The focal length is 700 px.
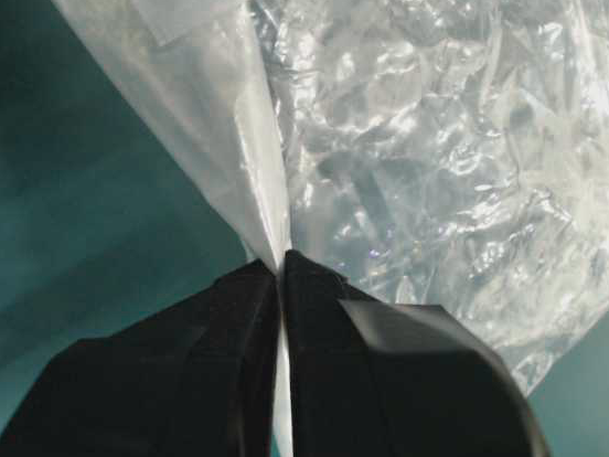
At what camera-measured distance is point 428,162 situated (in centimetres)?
18.8

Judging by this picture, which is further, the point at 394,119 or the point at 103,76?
the point at 394,119

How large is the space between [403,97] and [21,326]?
0.108 m

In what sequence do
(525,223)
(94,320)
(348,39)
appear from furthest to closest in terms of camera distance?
(525,223) → (348,39) → (94,320)

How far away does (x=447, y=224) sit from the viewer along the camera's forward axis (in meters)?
0.193

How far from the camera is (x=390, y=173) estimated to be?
18.3 cm

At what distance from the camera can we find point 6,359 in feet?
0.431

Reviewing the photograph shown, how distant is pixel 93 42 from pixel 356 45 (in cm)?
6.4

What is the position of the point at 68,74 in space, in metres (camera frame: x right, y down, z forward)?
(-0.044, -0.029, 0.132)

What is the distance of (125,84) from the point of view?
0.158 m

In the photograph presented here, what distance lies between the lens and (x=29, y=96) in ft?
0.419

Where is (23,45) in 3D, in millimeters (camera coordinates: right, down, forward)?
(-51, -33, 126)

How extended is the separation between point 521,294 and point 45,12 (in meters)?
0.154

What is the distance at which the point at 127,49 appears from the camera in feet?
0.511

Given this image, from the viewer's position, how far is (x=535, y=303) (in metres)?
0.219

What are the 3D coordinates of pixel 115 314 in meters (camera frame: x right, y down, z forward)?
(-0.039, 0.018, 0.144)

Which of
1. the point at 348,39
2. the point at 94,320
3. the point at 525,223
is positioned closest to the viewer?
the point at 94,320

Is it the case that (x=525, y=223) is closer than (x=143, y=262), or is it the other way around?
(x=143, y=262)

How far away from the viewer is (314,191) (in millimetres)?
176

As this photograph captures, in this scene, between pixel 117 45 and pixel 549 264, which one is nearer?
pixel 117 45

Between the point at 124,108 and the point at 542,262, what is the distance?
0.136 m

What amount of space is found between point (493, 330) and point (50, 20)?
14.8cm
